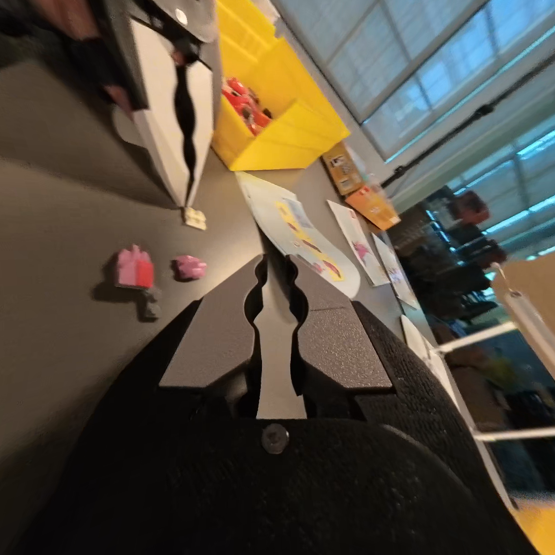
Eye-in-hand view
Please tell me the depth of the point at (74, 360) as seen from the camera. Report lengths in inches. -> 4.1 inches
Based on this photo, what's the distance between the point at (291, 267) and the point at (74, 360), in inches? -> 4.2 inches
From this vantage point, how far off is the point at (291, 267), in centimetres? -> 12.0 centimetres
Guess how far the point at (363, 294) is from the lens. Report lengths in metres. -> 0.377 metres
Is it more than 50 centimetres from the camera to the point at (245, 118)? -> no
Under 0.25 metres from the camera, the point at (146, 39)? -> yes
